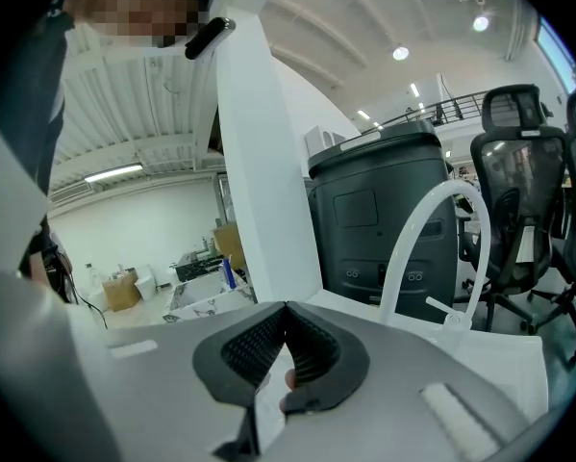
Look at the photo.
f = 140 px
In this picture, how far from the camera is the spot at pixel <197, 155>?
a) 9.700 meters b) 2.410 meters c) 4.835 meters d) 19.462 meters
Answer: b) 2.410 meters
distance from camera to the curved white faucet at <407, 241>?
a) 0.104 meters b) 0.191 meters c) 0.056 meters d) 0.352 meters
Answer: a) 0.104 meters
The spot at pixel <391, 134> or the spot at pixel <408, 267>, which one's closer?
a) the spot at pixel <391, 134> b) the spot at pixel <408, 267>
Answer: a) the spot at pixel <391, 134>
Depth to the spot at pixel <200, 176>, please.
a) 1.761 meters b) 3.184 meters
Answer: b) 3.184 meters
Please tell me the depth of the spot at pixel <341, 204> as seen from the camera.
a) 0.244 meters b) 0.517 meters
Answer: b) 0.517 meters
What depth does the camera see the spot at pixel <305, 153> at?
a) 2.781 meters b) 1.741 meters
Answer: b) 1.741 meters
For this image, determine the depth of the spot at pixel <373, 163>.
a) 0.405 meters b) 0.234 meters
Answer: a) 0.405 meters
how far is it the curved white faucet at <407, 241> to the spot at pixel <373, 163>
a) 0.121 meters b) 0.065 meters c) 0.224 meters d) 0.417 meters
Answer: d) 0.417 meters
